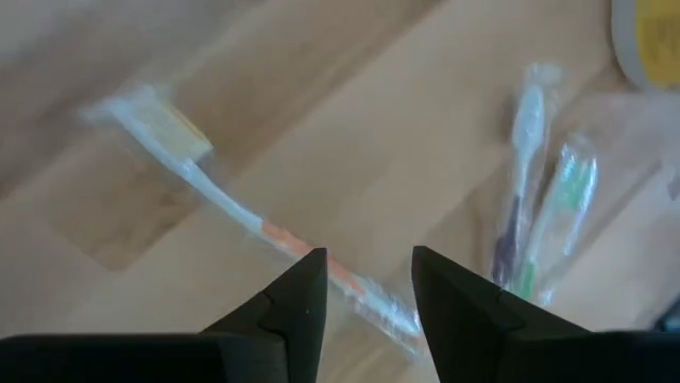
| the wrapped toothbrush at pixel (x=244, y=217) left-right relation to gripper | Left. |
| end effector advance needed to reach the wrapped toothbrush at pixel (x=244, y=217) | 1.6 inches. |
